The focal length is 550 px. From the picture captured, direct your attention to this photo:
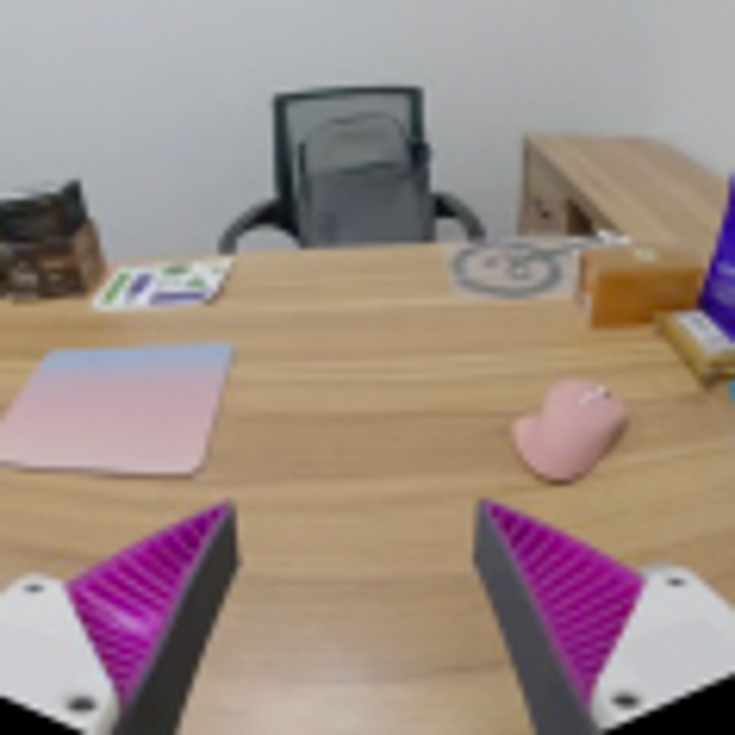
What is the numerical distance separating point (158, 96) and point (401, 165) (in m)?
1.03

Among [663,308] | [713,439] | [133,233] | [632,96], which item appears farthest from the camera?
[133,233]

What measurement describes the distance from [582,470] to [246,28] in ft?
5.78

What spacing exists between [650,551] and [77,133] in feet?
7.18

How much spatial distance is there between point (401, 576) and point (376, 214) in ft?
3.53

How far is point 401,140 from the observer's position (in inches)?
51.76

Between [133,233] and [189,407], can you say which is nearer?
[189,407]

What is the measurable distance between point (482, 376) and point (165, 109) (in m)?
1.71

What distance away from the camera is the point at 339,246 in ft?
4.32

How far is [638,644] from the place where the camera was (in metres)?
0.08

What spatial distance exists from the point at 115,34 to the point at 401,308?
169.4 centimetres

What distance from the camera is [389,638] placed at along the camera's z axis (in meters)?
0.33

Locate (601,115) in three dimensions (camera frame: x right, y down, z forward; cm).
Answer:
(85.8, -87.9, 168.4)

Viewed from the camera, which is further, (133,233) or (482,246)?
(133,233)

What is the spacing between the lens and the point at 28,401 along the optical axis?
545 mm

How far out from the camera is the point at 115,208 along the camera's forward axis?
76.11 inches

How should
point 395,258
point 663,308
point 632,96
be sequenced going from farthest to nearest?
1. point 632,96
2. point 395,258
3. point 663,308

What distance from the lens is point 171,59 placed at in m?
1.61

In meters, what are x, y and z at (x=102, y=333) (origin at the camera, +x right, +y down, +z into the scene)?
(-0.351, -0.038, 0.665)

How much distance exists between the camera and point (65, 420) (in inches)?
20.41

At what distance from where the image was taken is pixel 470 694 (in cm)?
29.4

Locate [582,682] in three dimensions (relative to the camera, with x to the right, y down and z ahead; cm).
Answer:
(3.8, 5.7, 7.8)

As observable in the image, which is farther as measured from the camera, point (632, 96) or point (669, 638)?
point (632, 96)
